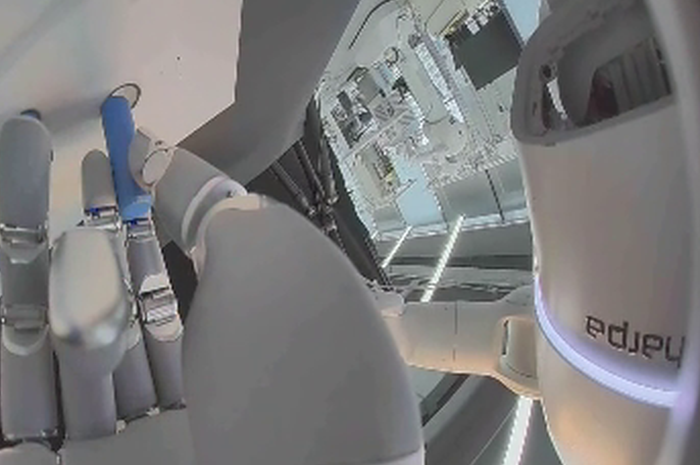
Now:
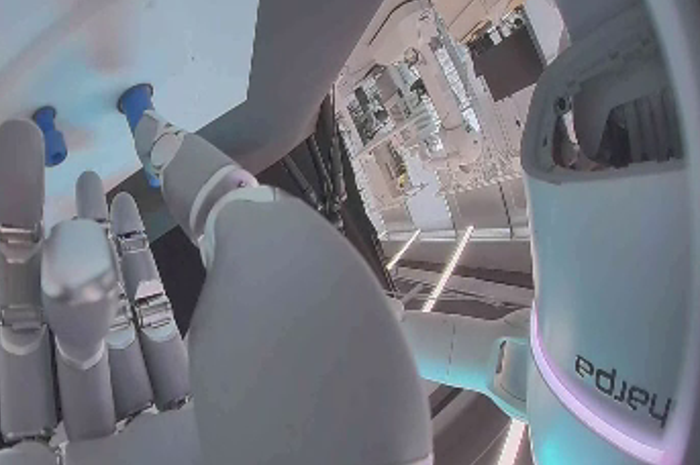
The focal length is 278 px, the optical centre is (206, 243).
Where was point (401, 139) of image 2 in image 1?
[386, 139]
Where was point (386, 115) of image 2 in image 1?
[370, 116]
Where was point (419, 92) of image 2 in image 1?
[401, 90]
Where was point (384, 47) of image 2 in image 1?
[364, 50]
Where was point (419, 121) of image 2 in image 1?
[403, 118]
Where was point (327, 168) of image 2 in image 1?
[316, 171]
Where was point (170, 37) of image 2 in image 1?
[155, 34]
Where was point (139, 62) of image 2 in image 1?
[125, 60]
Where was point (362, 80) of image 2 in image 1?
[344, 84]
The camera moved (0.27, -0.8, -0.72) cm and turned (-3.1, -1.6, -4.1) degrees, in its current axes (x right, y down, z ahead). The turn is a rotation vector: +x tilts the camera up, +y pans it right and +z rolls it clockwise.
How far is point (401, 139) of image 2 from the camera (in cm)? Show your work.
In image 1: (386, 139)
Lens distortion: too large to triangulate
Depth ~ 291.8 cm
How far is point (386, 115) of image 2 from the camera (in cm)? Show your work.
In image 1: (370, 116)
Lens distortion: too large to triangulate
Depth ~ 283.9 cm
